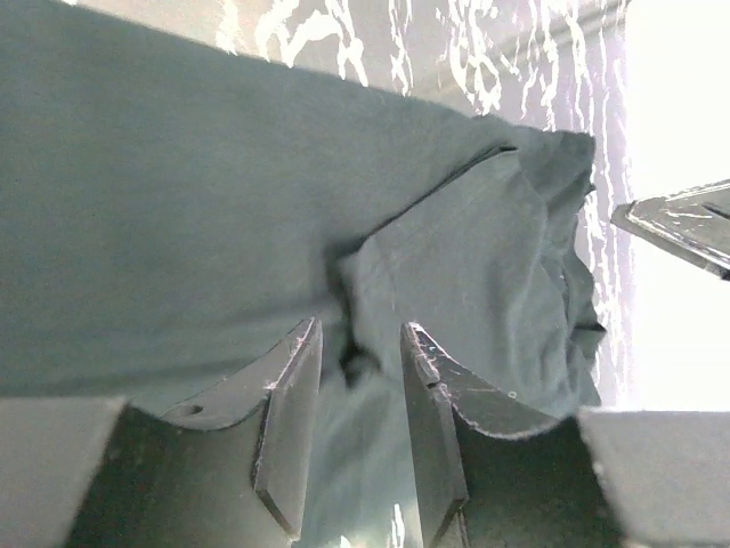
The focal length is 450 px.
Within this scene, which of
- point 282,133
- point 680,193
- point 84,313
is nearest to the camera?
point 84,313

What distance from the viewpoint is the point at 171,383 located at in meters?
0.19

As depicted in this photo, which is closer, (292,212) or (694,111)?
(292,212)

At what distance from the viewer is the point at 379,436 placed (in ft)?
0.87

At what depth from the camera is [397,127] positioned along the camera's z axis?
0.27 m

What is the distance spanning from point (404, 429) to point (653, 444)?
26.1 cm

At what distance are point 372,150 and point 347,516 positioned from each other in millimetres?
212

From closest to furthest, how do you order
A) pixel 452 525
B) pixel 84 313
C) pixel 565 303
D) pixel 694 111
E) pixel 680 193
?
pixel 452 525 < pixel 84 313 < pixel 680 193 < pixel 565 303 < pixel 694 111

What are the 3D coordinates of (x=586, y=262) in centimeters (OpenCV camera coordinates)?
(20.8, -1.5, 41.9)

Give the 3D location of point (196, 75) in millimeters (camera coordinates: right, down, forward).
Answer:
(-77, -91, 199)

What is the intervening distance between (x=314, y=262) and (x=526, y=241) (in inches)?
7.71

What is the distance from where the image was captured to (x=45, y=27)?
0.17 meters

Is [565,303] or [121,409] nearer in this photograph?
[121,409]

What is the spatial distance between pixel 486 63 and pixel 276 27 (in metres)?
0.17

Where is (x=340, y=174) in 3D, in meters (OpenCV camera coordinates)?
(-0.015, -0.058, 0.247)

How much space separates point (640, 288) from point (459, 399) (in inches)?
19.94

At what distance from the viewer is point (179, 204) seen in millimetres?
195

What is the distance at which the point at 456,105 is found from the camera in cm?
30.5

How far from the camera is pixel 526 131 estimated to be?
0.35 m

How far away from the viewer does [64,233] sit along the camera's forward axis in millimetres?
170

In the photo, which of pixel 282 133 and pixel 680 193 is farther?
pixel 680 193

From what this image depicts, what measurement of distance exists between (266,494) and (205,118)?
180 millimetres

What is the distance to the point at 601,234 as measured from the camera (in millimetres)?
436
